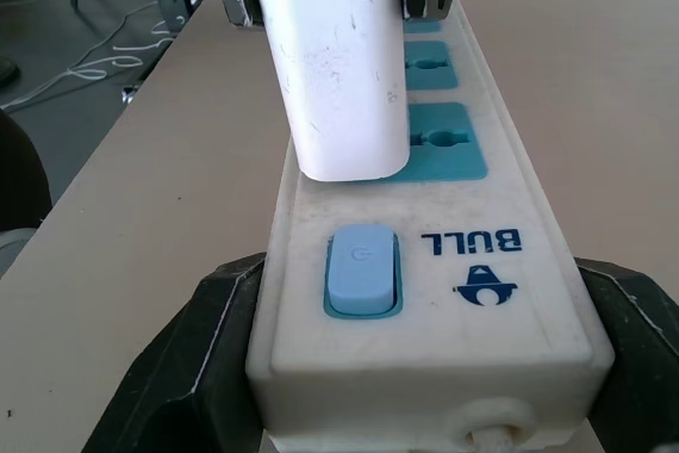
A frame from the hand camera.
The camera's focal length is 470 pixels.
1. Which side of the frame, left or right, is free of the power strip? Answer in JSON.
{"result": "left"}
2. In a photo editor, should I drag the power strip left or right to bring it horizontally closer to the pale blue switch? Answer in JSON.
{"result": "left"}
